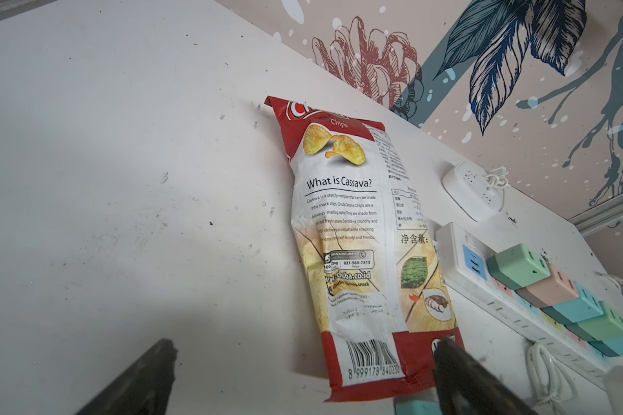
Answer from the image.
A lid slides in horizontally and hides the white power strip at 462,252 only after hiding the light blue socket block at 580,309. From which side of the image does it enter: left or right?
right
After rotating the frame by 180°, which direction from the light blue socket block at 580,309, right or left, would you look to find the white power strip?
right
